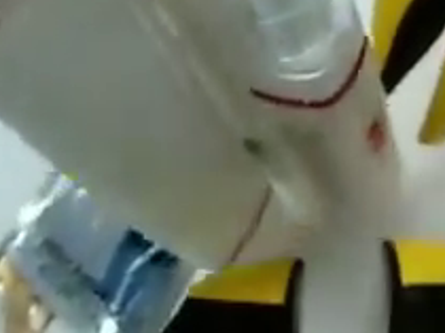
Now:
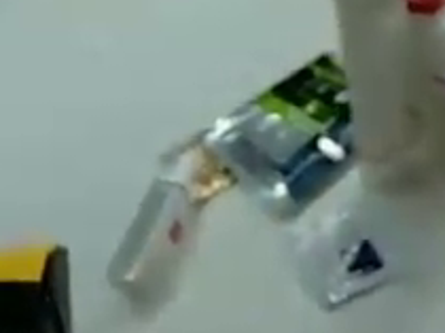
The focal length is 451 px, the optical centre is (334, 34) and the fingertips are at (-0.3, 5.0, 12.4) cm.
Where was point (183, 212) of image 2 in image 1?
out of view
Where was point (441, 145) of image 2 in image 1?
[324, 197]
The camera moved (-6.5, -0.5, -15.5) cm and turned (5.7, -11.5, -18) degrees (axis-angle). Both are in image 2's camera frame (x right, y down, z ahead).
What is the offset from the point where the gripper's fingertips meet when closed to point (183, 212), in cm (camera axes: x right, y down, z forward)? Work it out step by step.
Match in image 1: out of view, so can't triangulate
Depth ≈ 28.3 cm
Right of the camera ≈ -10.5 cm
Down from the camera ≈ 12.3 cm
Offset = (right, down, depth) − fingertips = (-10.5, 12.3, 28.3) − (-0.3, 5.0, 12.4) = (-10.2, 7.3, 15.9) cm
Between the fingers? no
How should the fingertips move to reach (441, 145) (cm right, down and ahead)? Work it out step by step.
Match in image 1: (324, 197)
Lens distortion: small
With the camera's turn undone = (324, 197) rotated by (-5.7, 11.5, 18) degrees = (355, 253)
Parallax in y = 253 − 145 = 108 px
Pixels from centre = 253 − 34 = 219 px
Depth = (focal length × move down − pixels from centre × move ahead) ÷ parallax = (451 × (-0.5) − 219 × (-15.5)) ÷ 108 = (-225.5 − (-3394.5)) ÷ 108 = 3169 ÷ 108 = 29.3 cm
Right of the camera ≈ 7.3 cm
Down from the camera ≈ 7.5 cm
Offset = (right, down, depth) − fingertips = (7.3, 7.5, 29.3) − (-0.3, 5.0, 12.4) = (7.6, 2.5, 16.9) cm
Between the fingers? no
